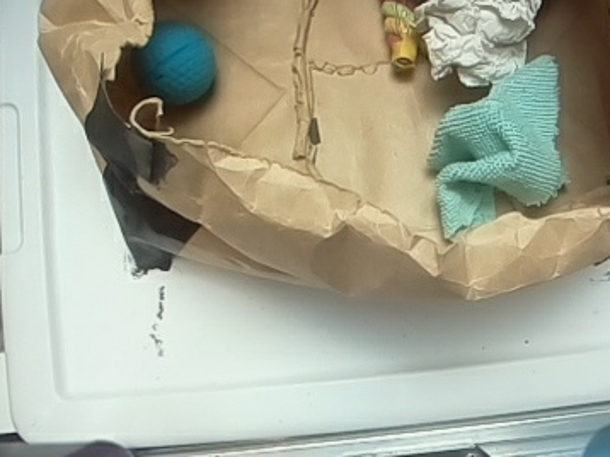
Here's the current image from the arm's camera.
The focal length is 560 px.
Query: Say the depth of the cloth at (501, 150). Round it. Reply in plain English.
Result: I'd estimate 25 centimeters.
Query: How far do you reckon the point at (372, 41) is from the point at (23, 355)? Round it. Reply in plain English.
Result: 25 centimeters or so.
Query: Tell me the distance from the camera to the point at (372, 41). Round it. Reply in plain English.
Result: Depth: 31 centimeters.
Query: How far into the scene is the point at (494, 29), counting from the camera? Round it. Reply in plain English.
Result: Close to 26 centimeters.
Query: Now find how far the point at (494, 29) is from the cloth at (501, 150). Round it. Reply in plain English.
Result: The distance is about 6 centimeters.
